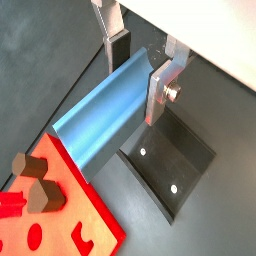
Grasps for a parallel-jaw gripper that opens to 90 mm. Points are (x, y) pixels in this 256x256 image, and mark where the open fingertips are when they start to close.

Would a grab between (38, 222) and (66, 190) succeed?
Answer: Yes

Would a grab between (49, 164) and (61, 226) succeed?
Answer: Yes

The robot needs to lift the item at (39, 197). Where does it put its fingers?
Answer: [[47, 220], [51, 172]]

